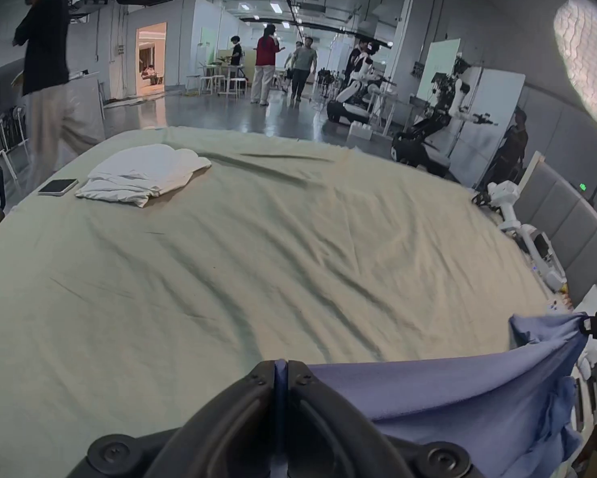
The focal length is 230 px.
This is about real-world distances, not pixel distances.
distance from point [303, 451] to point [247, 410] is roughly 3.1 cm
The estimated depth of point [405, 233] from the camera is 43.6 cm.
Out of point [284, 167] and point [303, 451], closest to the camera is point [303, 451].
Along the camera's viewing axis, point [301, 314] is 25.4 cm out.
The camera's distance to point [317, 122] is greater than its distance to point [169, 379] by 307.2 cm.
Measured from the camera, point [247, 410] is 6.3 cm away.
